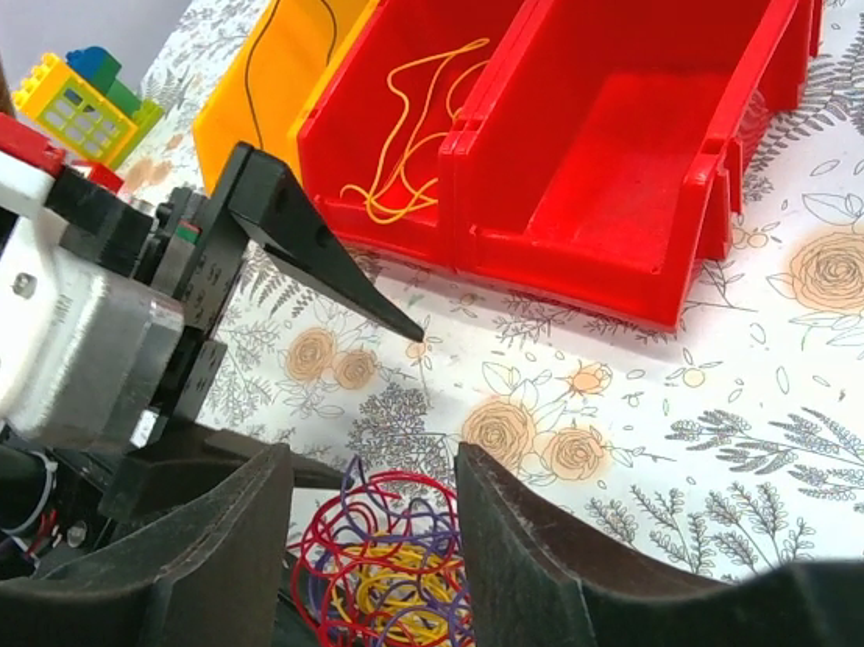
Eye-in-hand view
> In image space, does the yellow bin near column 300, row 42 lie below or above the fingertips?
above
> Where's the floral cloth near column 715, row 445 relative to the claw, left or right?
right
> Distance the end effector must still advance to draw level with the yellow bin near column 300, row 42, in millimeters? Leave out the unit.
426
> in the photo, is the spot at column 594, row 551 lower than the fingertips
yes
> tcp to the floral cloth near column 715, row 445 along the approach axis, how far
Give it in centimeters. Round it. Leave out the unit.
7
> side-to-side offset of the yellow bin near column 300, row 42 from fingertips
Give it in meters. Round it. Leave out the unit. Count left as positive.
0.06
